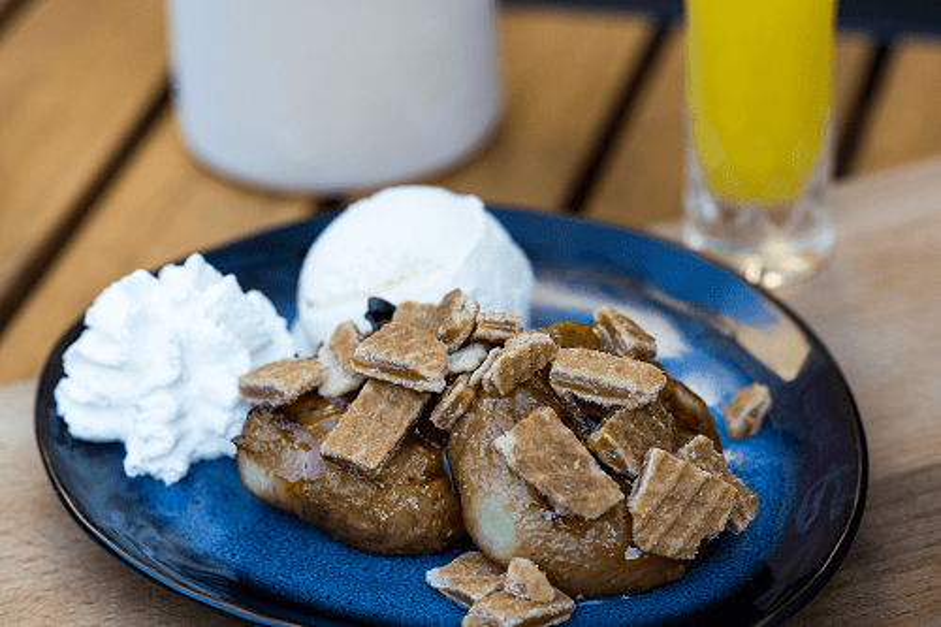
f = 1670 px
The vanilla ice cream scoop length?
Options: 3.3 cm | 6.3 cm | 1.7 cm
6.3 cm
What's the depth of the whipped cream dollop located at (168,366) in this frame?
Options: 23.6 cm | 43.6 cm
43.6 cm
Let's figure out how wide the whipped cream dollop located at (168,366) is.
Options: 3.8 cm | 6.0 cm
6.0 cm
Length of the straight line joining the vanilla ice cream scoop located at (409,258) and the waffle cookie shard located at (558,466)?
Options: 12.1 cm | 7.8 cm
12.1 cm
